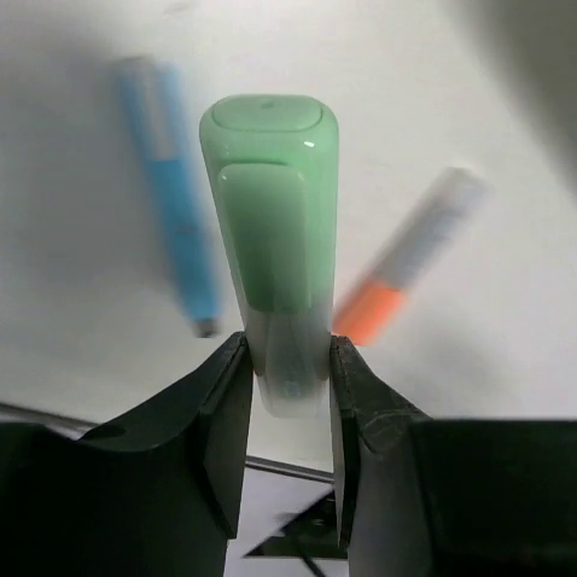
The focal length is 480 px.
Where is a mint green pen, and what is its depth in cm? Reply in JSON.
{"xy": [270, 147], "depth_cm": 8.3}
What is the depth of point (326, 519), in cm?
44.4
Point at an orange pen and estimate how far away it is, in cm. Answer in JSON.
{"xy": [369, 306], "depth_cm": 27.2}
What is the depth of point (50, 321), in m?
0.22
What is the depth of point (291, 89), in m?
0.20
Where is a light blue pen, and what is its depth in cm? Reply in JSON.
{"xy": [146, 85], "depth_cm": 16.9}
